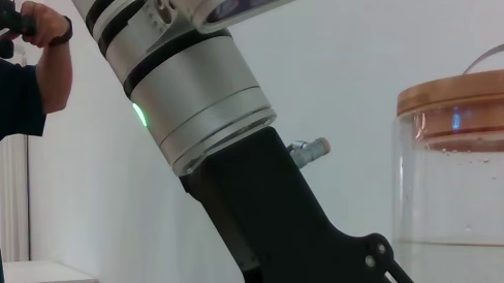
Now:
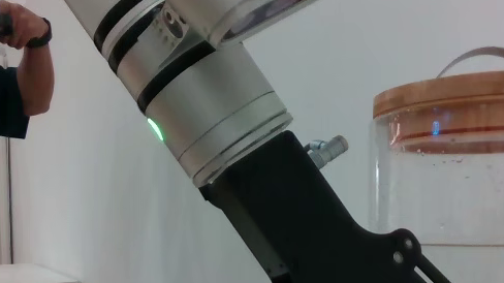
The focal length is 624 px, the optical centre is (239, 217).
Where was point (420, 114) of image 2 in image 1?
[446, 111]
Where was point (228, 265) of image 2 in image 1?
hidden
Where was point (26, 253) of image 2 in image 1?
[43, 250]
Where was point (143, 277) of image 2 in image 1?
[159, 275]
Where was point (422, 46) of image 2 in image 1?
[445, 43]
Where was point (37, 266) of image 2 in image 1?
[54, 264]
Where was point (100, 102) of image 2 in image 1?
[118, 100]
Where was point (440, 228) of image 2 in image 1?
[466, 230]
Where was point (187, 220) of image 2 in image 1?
[203, 219]
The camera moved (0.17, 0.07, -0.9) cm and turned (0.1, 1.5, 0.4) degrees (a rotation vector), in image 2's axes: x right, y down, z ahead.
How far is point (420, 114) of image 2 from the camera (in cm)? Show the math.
In image 1: (446, 111)
Lens distortion: small
Without the rotation = (446, 111) rotated by (-0.1, -1.5, -0.4) degrees = (427, 112)
Shift in x = 427 - 420 = 7 px, too small to triangulate
Depth ≈ 38.7 cm
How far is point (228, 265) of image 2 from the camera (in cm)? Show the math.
In image 1: hidden, so can't triangulate
Depth ≈ 113.4 cm
